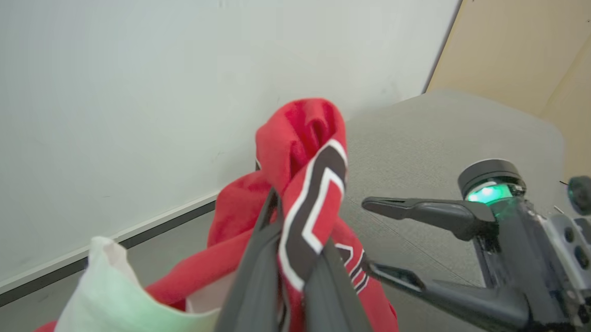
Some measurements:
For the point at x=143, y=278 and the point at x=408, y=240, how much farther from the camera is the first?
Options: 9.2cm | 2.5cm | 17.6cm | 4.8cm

17.6cm

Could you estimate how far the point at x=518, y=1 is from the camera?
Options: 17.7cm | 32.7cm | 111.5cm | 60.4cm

111.5cm

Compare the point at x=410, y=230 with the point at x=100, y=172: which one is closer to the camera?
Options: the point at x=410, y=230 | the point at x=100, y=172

the point at x=410, y=230

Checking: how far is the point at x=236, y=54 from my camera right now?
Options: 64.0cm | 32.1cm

64.0cm

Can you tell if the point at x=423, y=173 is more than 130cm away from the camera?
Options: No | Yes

No

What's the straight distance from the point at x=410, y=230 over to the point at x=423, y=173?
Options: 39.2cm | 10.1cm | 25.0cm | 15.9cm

15.9cm

